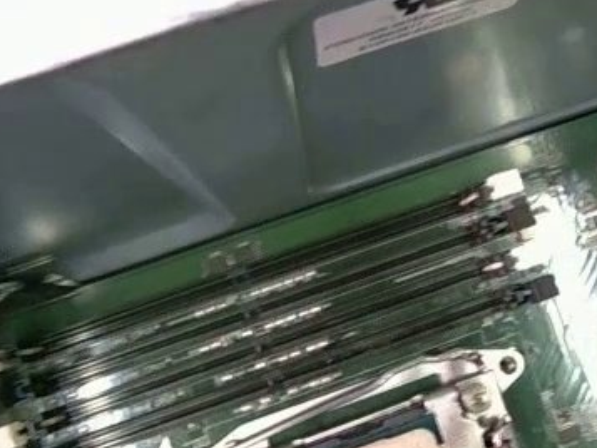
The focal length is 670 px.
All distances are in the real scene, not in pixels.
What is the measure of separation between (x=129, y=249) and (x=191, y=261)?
0.062 ft

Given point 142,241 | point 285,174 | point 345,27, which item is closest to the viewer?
point 345,27

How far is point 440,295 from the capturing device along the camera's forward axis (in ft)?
0.62

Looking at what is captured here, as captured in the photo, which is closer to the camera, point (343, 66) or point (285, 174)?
point (343, 66)

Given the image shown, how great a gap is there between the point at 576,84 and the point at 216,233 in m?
0.10

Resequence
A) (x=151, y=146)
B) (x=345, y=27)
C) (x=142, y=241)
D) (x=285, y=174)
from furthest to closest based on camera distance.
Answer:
(x=142, y=241) → (x=285, y=174) → (x=151, y=146) → (x=345, y=27)

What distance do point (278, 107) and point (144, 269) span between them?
0.334ft

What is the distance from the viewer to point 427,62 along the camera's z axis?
0.360 feet

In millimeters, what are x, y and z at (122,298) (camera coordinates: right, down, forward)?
(-50, 22, 195)

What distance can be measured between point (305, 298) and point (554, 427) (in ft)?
0.27

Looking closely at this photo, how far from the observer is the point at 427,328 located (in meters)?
0.19

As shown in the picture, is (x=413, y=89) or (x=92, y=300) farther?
(x=92, y=300)

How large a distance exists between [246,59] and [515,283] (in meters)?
0.12

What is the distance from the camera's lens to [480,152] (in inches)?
7.75

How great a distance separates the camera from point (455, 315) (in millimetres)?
188

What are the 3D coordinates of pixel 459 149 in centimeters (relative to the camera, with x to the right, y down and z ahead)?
(4.6, -2.1, 19.0)

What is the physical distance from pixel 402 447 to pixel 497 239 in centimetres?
6.5

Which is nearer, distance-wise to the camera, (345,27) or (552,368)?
(345,27)

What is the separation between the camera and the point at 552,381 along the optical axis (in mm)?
187

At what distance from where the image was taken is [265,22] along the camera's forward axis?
0.08 meters

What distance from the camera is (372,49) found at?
9.7cm

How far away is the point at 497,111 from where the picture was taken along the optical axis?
0.531 feet

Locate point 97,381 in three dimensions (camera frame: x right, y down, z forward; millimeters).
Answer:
(-57, 45, 191)
